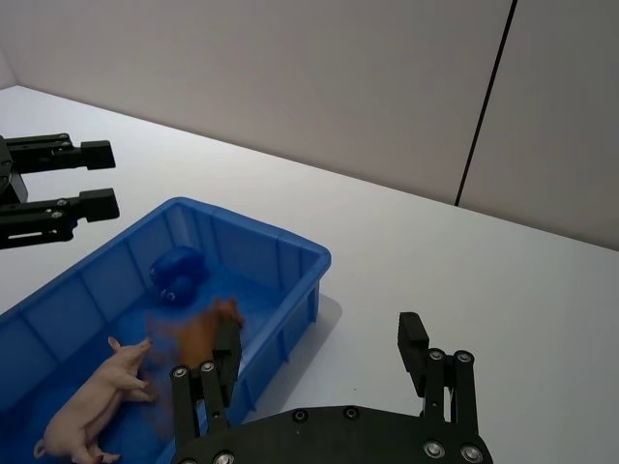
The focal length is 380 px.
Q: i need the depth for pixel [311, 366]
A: about 313 millimeters
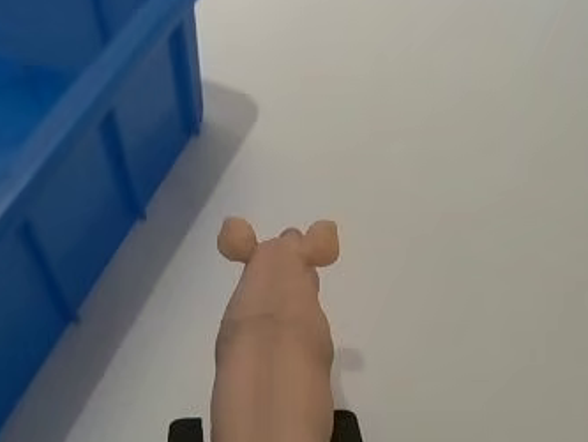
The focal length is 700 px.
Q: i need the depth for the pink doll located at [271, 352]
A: about 159 millimeters
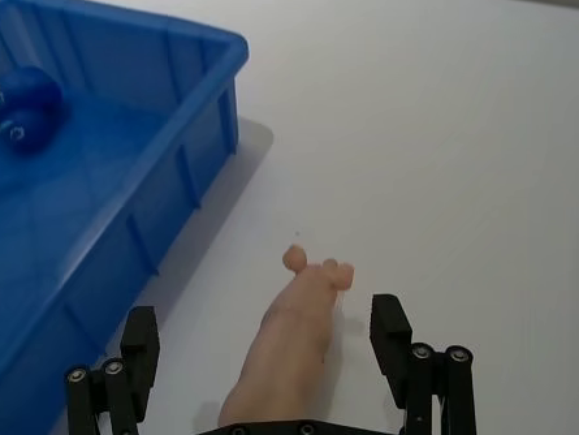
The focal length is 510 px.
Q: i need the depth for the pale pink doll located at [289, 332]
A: about 196 millimeters
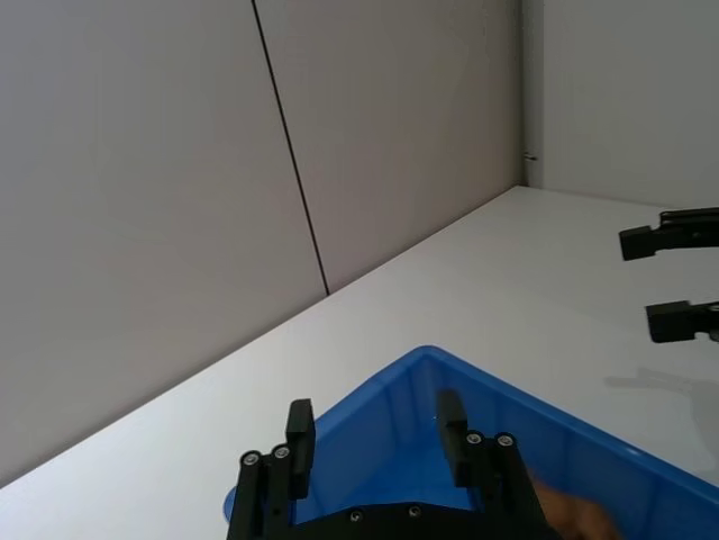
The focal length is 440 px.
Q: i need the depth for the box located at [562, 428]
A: about 257 millimeters
